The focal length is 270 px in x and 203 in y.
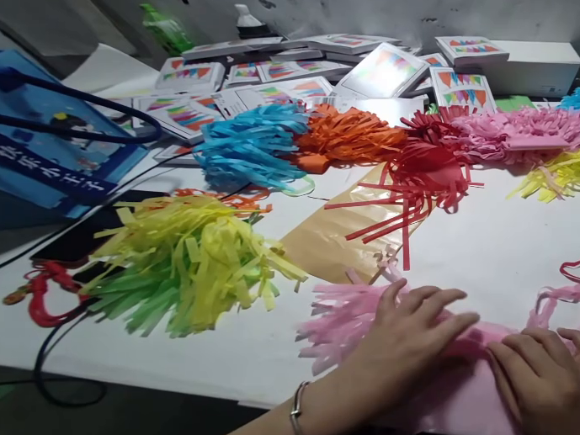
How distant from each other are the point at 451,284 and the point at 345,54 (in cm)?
78.1

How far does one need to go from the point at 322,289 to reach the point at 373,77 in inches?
25.39

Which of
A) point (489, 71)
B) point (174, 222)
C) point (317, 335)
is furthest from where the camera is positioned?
point (489, 71)

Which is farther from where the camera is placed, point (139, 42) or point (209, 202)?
point (139, 42)

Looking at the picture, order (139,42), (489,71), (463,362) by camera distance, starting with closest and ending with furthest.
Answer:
(463,362)
(489,71)
(139,42)

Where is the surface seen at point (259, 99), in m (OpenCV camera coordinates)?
(-0.073, -0.364, 0.713)

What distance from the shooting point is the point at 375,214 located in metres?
0.44

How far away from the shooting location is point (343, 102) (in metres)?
0.62

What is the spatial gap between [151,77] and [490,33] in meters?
1.03

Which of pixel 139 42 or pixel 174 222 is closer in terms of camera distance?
pixel 174 222

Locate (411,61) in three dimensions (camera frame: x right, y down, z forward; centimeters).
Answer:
(26.0, -53.1, 59.2)

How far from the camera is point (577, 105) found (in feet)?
1.21

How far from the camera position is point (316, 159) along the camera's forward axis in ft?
1.88

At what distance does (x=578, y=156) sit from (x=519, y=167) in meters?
0.11

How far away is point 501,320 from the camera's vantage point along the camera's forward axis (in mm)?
264

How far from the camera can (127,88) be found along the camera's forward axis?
40.49 inches

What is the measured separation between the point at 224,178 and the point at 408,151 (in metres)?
0.34

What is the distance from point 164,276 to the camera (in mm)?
480

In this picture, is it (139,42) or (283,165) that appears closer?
(283,165)

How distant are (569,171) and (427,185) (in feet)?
0.89

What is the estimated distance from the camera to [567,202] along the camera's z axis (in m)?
0.30

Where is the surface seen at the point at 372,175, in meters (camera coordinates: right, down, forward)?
(0.134, -0.103, 0.502)

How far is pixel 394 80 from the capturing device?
0.61m
